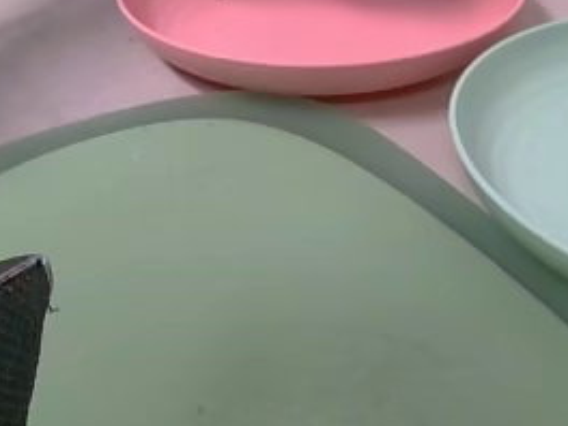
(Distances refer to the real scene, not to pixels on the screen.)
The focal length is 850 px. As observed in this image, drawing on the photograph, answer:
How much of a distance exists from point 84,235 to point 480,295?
13.3 centimetres

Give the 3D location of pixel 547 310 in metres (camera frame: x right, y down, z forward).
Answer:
(0.079, 0.029, 0.257)

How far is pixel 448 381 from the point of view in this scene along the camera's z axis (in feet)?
0.777

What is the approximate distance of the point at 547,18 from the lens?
1.372 ft

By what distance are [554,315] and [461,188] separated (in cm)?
6.9

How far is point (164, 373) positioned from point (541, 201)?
0.146m

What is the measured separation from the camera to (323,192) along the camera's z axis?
0.306 m

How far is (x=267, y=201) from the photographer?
30.4cm

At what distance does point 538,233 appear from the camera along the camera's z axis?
26.7 centimetres

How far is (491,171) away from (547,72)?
0.244 ft

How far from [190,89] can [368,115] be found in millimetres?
81

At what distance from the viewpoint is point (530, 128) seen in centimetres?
33.5

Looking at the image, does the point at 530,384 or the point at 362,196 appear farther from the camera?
the point at 362,196

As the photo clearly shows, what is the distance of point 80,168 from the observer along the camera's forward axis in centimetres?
32.4

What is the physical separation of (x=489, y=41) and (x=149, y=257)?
0.186 m

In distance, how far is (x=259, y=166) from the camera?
321 millimetres

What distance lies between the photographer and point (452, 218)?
0.965 ft

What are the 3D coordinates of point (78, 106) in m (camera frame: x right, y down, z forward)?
(-0.089, -0.046, 0.369)

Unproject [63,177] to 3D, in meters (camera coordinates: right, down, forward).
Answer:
(-0.083, -0.013, 0.319)
